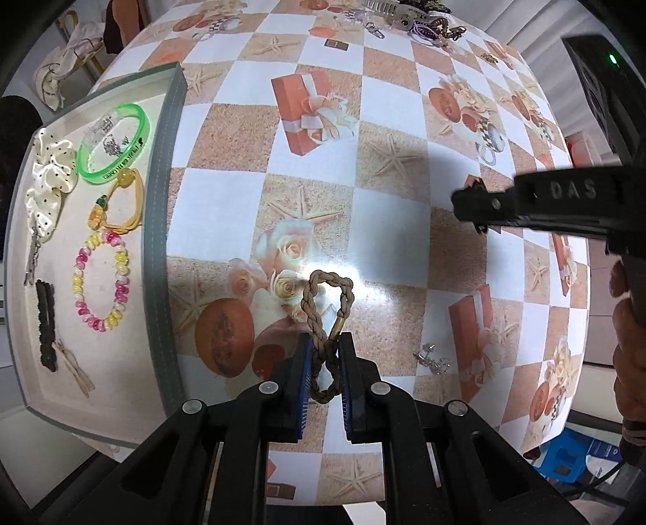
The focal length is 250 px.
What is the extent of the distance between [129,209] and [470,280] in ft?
0.891

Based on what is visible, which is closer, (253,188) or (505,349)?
(253,188)

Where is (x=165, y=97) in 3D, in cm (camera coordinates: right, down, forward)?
(-11.5, -12.8, 11.6)

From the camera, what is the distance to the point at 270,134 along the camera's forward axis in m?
0.163

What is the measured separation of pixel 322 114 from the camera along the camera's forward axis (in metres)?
0.171

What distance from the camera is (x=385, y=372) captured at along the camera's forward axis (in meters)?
0.164

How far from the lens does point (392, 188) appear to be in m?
0.175

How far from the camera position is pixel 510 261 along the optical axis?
192mm

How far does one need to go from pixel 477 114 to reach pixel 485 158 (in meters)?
0.069

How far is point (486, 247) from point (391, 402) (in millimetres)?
182

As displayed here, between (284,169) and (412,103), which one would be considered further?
(412,103)

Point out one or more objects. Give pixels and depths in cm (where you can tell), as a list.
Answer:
- braided brown rope bracelet (323, 306)
- yellow band (120, 201)
- blue bin (573, 456)
- cream scrunchie (50, 173)
- black clip (45, 318)
- grey-rimmed tray (160, 201): 13.3 cm

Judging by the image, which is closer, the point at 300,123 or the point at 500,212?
the point at 500,212

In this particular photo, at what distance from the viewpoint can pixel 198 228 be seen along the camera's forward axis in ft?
0.493

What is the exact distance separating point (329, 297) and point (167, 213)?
0.129 metres

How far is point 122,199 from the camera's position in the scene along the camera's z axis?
0.135m

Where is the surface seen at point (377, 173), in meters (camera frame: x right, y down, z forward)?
(0.039, -0.077, 0.174)

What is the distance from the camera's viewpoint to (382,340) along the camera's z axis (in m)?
0.165
